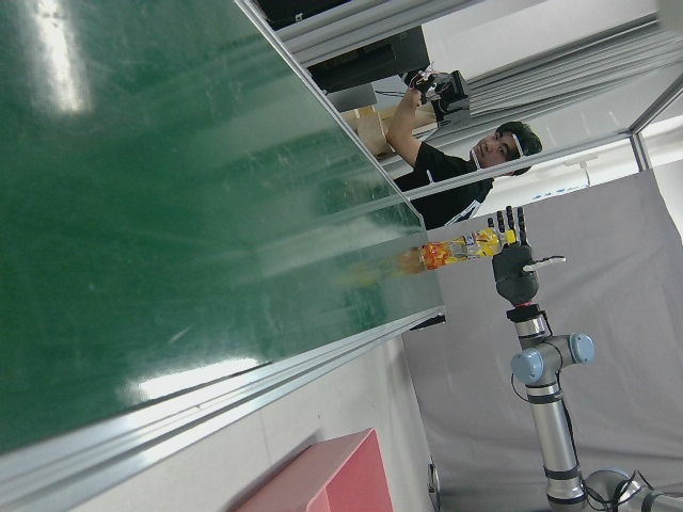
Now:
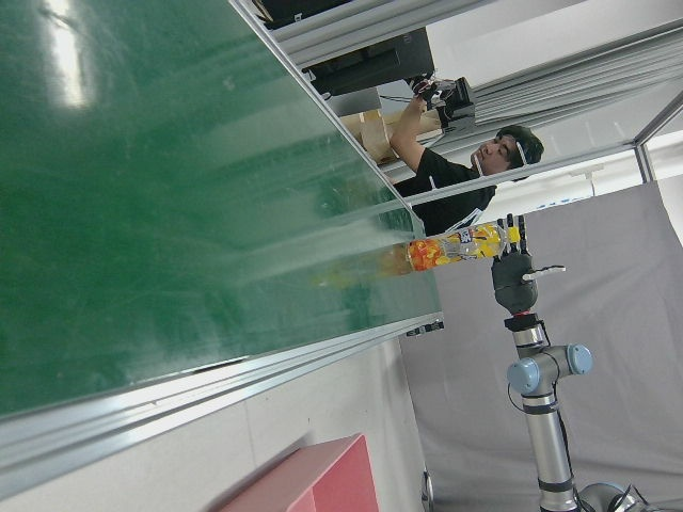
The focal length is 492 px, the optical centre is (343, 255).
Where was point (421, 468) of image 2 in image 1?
[426, 461]
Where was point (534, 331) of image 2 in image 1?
[536, 321]
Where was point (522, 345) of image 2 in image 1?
[524, 335]
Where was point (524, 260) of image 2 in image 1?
[524, 252]
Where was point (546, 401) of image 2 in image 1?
[551, 390]
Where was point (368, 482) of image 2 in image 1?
[380, 476]
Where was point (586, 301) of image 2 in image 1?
[586, 290]
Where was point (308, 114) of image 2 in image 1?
[315, 115]
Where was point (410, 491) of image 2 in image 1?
[417, 483]
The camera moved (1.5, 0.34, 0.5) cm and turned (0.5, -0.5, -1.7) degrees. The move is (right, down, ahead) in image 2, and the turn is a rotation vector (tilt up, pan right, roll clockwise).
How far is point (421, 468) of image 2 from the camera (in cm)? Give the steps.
Same point in image 1: (426, 461)
Lens distortion: small
Without the rotation = (426, 461) rotated by (-0.5, 0.5, 1.7) degrees = (424, 469)
Disparity in x = 424 - 421 = 3 px, too small to triangulate
Estimated depth: about 161.6 cm
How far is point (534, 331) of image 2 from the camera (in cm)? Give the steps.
Same point in image 1: (536, 321)
Lens distortion: small
Without the rotation = (536, 321) rotated by (-0.5, 0.5, 1.7) degrees = (539, 331)
Disparity in x = 539 - 534 = 5 px, too small to triangulate
Estimated depth: about 130.1 cm
